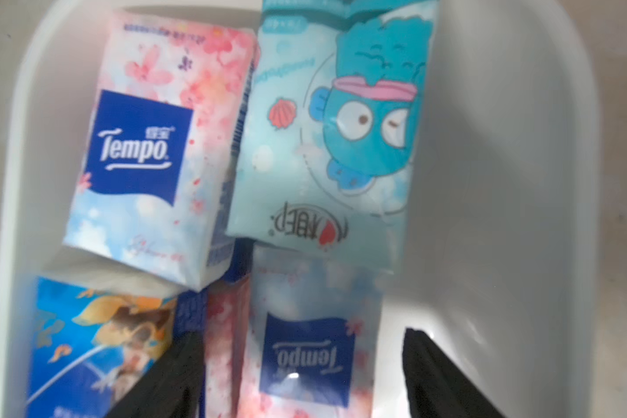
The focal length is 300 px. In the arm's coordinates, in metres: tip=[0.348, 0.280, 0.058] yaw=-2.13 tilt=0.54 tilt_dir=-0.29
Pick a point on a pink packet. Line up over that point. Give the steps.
Pink packet: pixel (307, 360)
Spot straight below the gripper: (297, 332)
Offset right in the image ≈ 0.004 m
Offset up in the image ≈ -0.008 m
Image right, in the arm's axes = (cos(yaw), sin(yaw)) = (cos(-2.13), sin(-2.13)) = (-0.531, -0.848)
Image up, in the arm's axes = (-sin(yaw), cos(yaw)) = (0.848, -0.531)
Move = offset right × image right + offset up × image up = 0.004 × (-0.531, -0.848) + (-0.008) × (0.848, -0.531) = (-0.009, 0.001) m
New position = tip + move = (0.348, 0.280) + (-0.009, 0.001) = (0.339, 0.281) m
Distance to move = √((-0.009)² + 0.001²) = 0.009 m
Lined up before the move (within 0.02 m)? 0.009 < 0.02, so yes
